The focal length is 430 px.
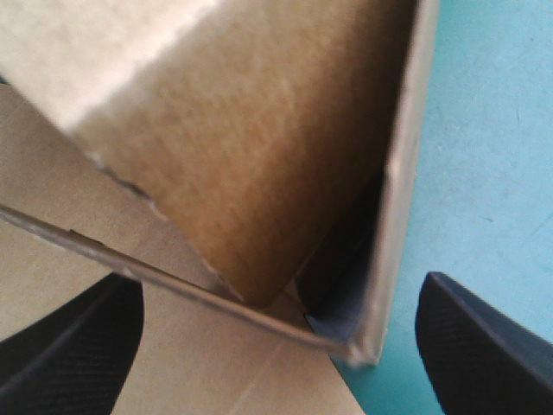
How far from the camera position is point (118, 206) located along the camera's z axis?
0.28m

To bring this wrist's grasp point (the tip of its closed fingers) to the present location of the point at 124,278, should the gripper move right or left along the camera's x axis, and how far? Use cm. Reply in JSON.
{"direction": "left", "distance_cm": 3.9}

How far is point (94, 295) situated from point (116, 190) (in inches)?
7.66

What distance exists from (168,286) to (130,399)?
0.06 m

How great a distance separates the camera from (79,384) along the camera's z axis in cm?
8.7

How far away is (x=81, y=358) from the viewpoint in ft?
0.29

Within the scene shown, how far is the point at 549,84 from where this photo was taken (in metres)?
0.25

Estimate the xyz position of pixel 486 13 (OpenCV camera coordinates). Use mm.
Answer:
(137, -113, 279)

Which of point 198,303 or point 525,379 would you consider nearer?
point 525,379

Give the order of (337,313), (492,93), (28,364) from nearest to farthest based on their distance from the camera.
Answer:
(28,364) < (337,313) < (492,93)

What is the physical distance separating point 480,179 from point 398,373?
0.372 ft

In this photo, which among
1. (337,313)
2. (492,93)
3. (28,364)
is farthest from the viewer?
(492,93)

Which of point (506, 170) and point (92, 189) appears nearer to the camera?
point (506, 170)

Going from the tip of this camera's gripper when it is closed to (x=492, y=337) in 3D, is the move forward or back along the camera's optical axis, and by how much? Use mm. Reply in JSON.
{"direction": "back", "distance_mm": 37}

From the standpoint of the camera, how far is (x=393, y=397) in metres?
0.21

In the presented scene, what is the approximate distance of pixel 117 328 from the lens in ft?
0.34

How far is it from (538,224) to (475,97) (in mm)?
83

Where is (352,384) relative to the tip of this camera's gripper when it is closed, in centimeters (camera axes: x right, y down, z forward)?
(3.7, 6.6, 9.1)

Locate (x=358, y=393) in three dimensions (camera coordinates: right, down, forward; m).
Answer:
(0.041, 0.101, 0.212)

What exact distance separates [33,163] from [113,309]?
24.4cm

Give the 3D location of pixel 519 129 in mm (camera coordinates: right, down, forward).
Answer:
(139, -33, 246)

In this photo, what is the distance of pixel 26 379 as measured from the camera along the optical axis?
0.224ft

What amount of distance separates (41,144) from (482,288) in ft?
0.97

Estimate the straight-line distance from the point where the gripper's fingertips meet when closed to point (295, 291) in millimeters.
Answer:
116

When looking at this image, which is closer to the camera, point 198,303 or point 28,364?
point 28,364

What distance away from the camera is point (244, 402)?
8.62 inches

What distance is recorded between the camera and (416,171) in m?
0.24
